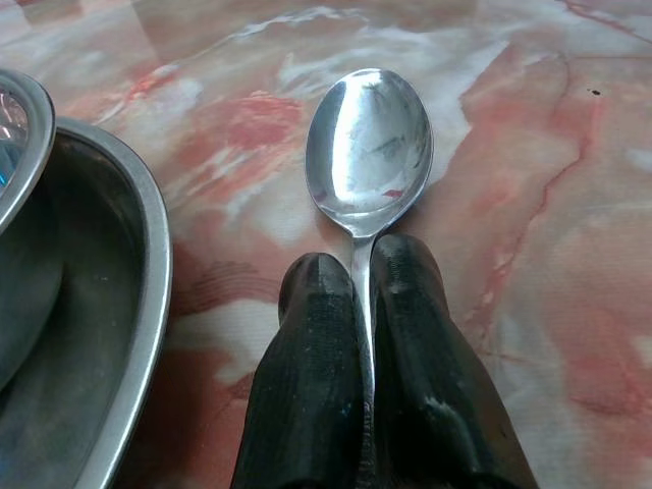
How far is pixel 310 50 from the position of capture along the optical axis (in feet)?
0.696

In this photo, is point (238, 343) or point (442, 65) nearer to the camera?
point (238, 343)

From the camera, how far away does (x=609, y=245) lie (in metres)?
0.112

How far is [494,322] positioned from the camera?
0.103 meters

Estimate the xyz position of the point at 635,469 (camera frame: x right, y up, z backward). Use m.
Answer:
(0.059, -0.043, -0.080)

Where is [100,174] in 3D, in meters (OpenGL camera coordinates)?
(-0.067, 0.021, -0.122)

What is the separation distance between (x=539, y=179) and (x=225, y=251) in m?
0.102

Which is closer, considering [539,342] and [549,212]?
[539,342]

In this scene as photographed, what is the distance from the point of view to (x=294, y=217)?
0.135 m

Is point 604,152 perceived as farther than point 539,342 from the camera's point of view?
Yes

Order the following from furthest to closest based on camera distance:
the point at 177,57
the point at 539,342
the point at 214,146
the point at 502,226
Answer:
1. the point at 177,57
2. the point at 214,146
3. the point at 502,226
4. the point at 539,342

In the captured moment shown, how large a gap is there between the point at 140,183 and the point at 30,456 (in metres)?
0.068

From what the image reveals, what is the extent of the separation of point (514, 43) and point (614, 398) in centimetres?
16.3

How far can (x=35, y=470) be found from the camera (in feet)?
0.303

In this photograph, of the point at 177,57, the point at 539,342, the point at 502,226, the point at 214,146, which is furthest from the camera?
the point at 177,57

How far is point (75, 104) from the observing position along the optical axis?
8.25 inches

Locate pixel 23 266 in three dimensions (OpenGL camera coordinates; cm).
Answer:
(-7.5, -0.5, -10.2)

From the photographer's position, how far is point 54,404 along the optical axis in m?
0.102

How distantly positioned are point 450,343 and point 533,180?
0.088m

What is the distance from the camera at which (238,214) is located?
140mm

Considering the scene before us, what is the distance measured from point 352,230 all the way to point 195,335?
0.175 feet

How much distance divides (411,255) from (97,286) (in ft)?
0.299

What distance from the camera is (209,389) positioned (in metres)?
0.102
